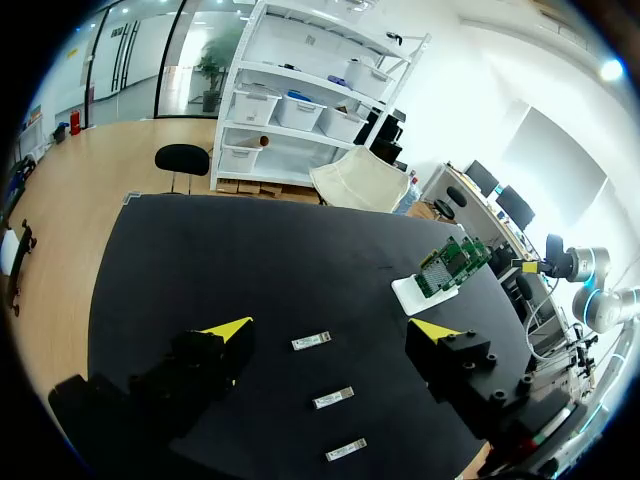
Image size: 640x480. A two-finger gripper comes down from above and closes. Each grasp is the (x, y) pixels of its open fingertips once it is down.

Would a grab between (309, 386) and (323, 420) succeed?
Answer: Yes

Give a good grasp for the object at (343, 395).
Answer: [[328, 386], [337, 410]]

